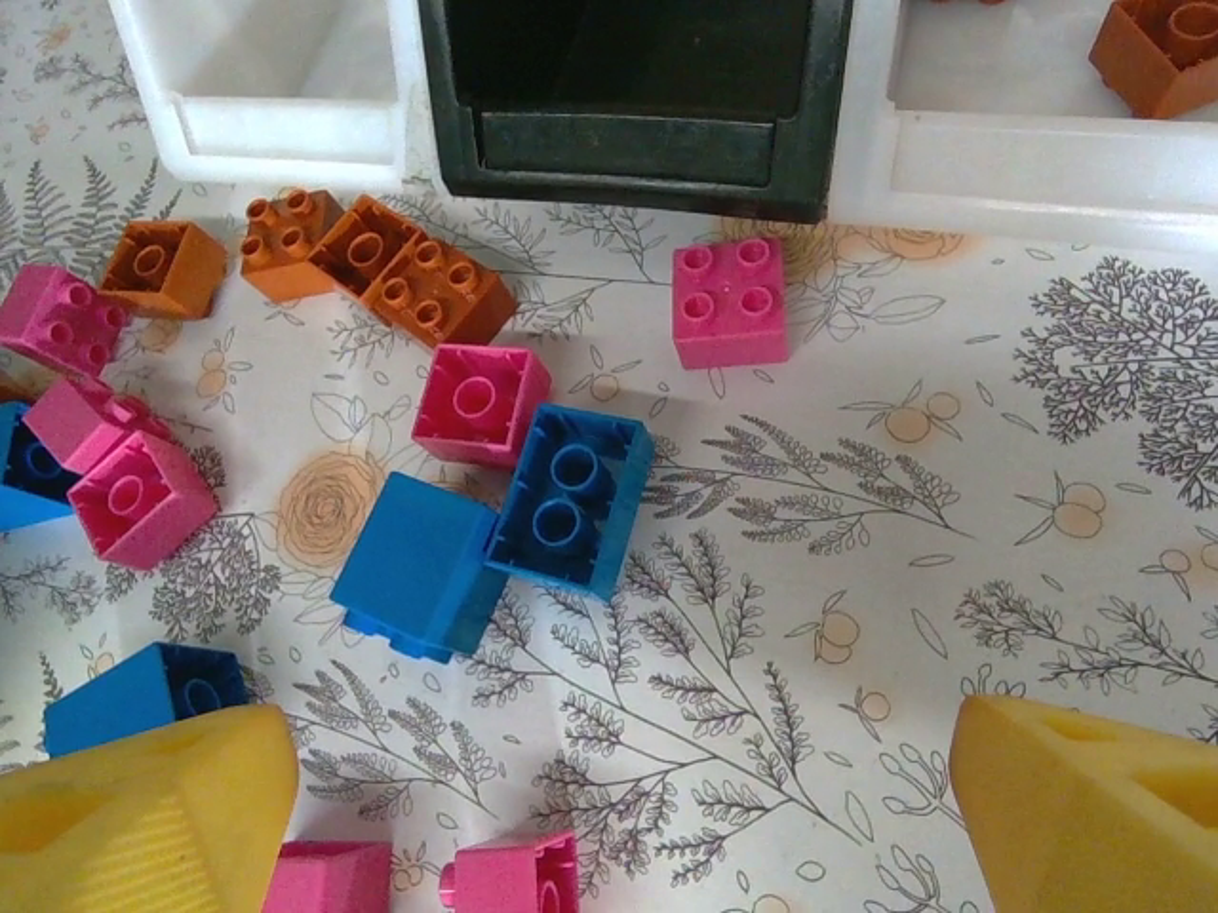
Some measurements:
<question>If the pink brick located at <729, 312> were stacked directly on top of the magenta brick located at <484, 390>, which way would the pink brick located at <729, 312> have to shift sideways in the image: right or left?
(1) left (2) right</question>
<answer>1</answer>
<question>Always grabbing the rightmost remaining item in view, which of the diamond-turned brown-orange lego located at <166, 267> or the magenta brick located at <484, 390> gets picked second?
(1) the magenta brick (2) the diamond-turned brown-orange lego</question>
<answer>2</answer>
<question>If my eyes are on the diamond-turned brown-orange lego located at <166, 267> and I'm where the camera is, should I glance right or left to spot the pink brick located at <729, 312>?
(1) left (2) right</question>
<answer>2</answer>
